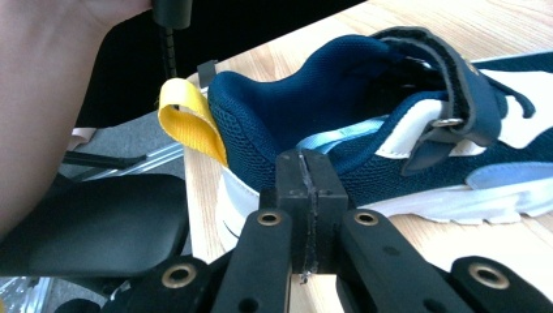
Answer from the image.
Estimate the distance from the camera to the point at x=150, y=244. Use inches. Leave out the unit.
8.8
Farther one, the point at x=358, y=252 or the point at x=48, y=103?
point at x=48, y=103
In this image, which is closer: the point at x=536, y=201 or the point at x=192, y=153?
point at x=536, y=201
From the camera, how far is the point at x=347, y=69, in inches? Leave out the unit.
6.1
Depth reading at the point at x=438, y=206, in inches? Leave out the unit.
5.9
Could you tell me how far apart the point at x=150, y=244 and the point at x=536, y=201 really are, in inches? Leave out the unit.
9.8
